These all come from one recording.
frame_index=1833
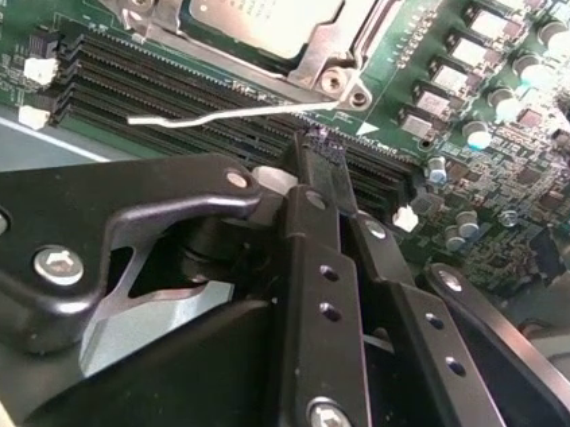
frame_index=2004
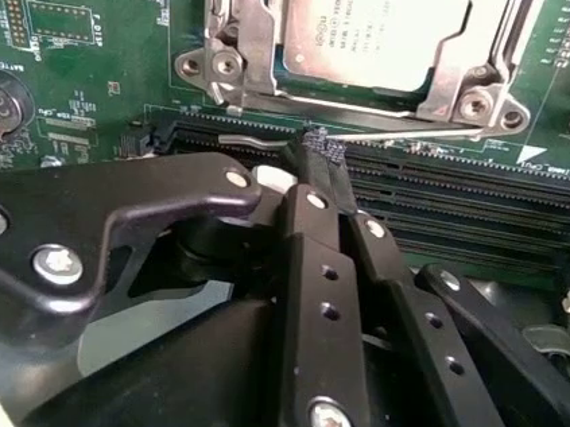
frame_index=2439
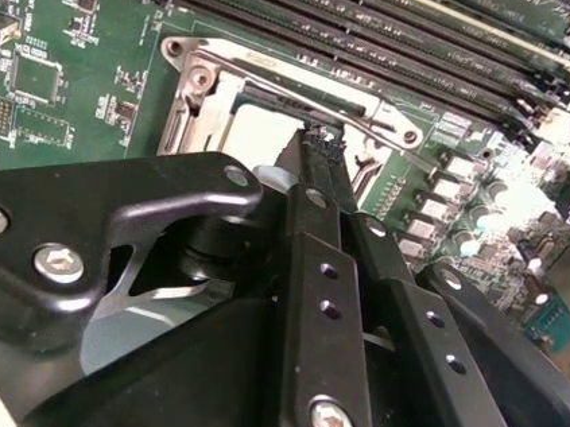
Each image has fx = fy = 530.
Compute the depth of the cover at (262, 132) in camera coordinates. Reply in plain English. In camera coordinates, the cover at (262, 132) has a depth of 8 inches.
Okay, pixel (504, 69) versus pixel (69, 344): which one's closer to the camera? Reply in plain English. Weighing pixel (504, 69) against pixel (69, 344) for camera distance, the nearer is pixel (69, 344).
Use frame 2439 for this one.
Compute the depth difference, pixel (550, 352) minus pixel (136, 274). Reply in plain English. The additional distance from the camera to pixel (550, 352), beyond pixel (136, 274), is 6 inches.
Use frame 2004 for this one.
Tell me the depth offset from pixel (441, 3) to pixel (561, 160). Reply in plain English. From the camera, pixel (561, 160) is more distant than pixel (441, 3) by 1 inch.
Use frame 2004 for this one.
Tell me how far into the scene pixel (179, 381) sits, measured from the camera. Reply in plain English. The estimated depth of pixel (179, 381) from the camera is 3 inches.
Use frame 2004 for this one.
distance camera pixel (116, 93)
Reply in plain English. Pixel (116, 93) sits 7 inches from the camera.
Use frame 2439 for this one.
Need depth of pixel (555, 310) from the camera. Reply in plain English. The z-distance from the camera to pixel (555, 310) is 10 inches.
